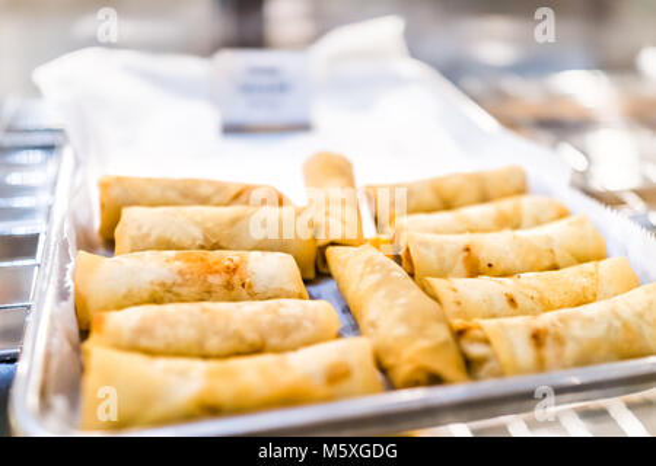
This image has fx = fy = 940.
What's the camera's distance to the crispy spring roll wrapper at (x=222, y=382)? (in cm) 37.1 centimeters
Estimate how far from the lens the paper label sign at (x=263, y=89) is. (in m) 0.644 meters
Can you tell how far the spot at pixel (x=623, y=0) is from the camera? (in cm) 81.6 centimeters
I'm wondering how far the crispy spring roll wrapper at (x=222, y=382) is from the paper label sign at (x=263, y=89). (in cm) 31.5 centimeters
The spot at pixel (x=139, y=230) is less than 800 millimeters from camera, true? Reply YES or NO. YES
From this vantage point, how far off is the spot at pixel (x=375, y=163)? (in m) 0.620 meters
